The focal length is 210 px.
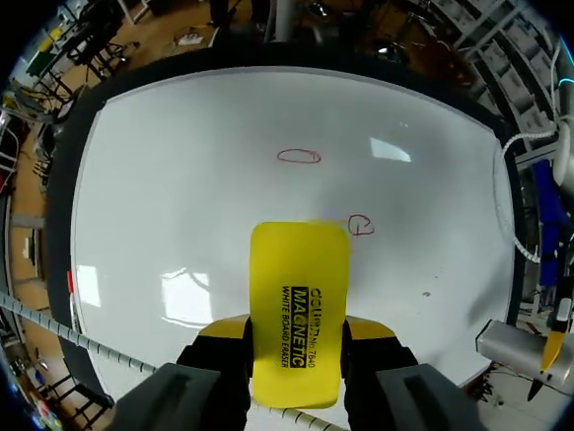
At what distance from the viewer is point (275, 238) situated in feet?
0.313

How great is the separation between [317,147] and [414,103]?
20.9 cm

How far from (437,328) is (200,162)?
0.409 metres

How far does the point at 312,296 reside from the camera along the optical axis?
0.286 feet

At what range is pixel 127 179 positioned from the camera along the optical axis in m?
0.226

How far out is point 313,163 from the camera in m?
0.240

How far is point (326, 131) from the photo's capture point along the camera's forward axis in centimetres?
24.7

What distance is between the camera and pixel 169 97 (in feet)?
0.805

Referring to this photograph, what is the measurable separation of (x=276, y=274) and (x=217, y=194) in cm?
16.6

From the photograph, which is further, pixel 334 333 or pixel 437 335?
pixel 437 335

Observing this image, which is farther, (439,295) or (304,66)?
(304,66)

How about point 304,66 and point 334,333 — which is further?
point 304,66

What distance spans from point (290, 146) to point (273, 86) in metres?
0.103

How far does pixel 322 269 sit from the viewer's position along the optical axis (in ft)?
0.296

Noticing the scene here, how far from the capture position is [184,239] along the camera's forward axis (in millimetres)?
221

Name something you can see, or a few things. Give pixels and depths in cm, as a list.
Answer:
- eraser (301,308): 8.6 cm

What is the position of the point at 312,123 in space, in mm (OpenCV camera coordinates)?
(31, -118, 247)

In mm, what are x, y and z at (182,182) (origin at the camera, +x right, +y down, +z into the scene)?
(-127, -41, 229)
